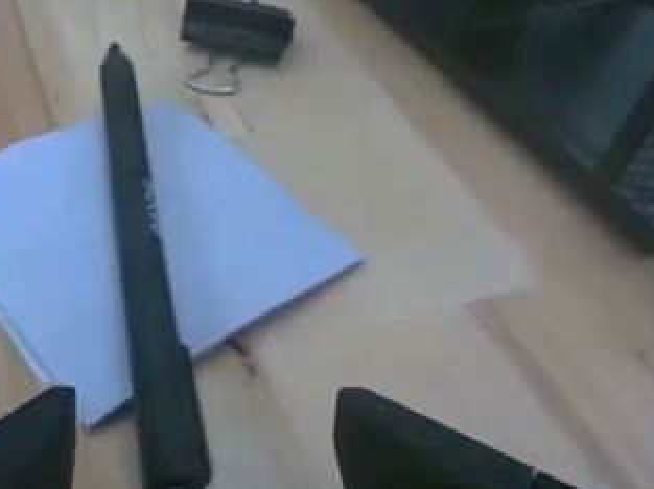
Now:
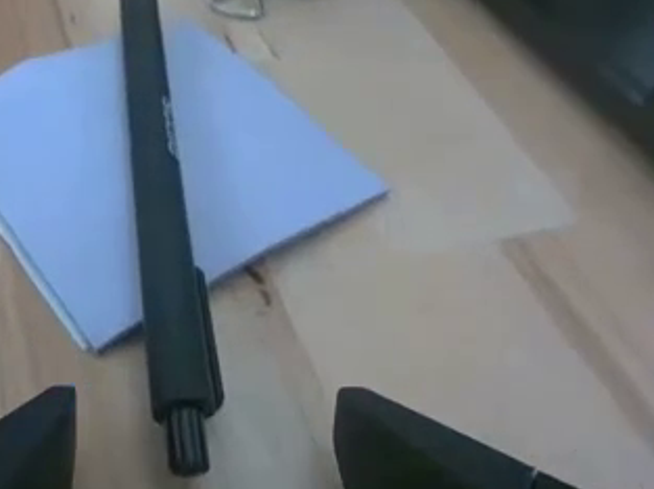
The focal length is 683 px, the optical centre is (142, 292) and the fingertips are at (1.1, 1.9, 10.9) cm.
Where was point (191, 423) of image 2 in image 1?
out of view
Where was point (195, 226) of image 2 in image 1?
[179, 302]
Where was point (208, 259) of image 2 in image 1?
[193, 333]
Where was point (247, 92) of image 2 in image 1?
[226, 170]
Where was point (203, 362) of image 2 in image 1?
[191, 437]
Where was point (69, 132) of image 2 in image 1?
[57, 213]
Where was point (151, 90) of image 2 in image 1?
[133, 173]
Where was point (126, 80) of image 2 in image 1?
[109, 162]
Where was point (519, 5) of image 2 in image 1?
[475, 75]
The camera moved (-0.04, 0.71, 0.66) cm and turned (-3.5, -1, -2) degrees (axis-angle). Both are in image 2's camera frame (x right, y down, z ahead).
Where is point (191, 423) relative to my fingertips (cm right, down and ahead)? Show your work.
In image 1: out of view, so can't triangulate
Estimated depth ≈ 10.4 cm
Right of the camera = (x − centre x) × depth / focal length = (191 − 142) × 10.4 / 683 = 0.7 cm
Down from the camera = (y − centre y) × depth / focal length = (423 − 292) × 10.4 / 683 = 2.0 cm
From the fingertips = (right, down, depth) − fingertips = (0.7, 2.0, 10.4) − (1.1, 1.9, 10.9) = (-0.4, 0.1, -0.5) cm
Between the fingers? yes
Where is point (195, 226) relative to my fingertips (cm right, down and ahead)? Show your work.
In image 1: (179, 302)
Lens distortion: small
Without the rotation = (179, 302) rotated by (3.5, 1, 2) degrees = (191, 262)
Shift in y = 262 − 226 = 36 px
Pixels from centre = 262 − 292 = -30 px
Depth = (focal length × move down − pixels from centre × move ahead) / shift = (683 × 0.71 − (-30) × 0.66) / 36 = (484.93 − (-19.8)) / 36 = 504.73 / 36 = 14.0 cm
Right of the camera = (x − centre x) × depth / focal length = (195 − 142) × 14.0 / 683 = 1.1 cm
Down from the camera = (y − centre y) × depth / focal length = (226 − 292) × 14.0 / 683 = -1.4 cm
From the fingertips = (right, down, depth) − fingertips = (1.1, -1.4, 14.0) − (1.1, 1.9, 10.9) = (0.0, -3.3, 3.1) cm
Between the fingers? no
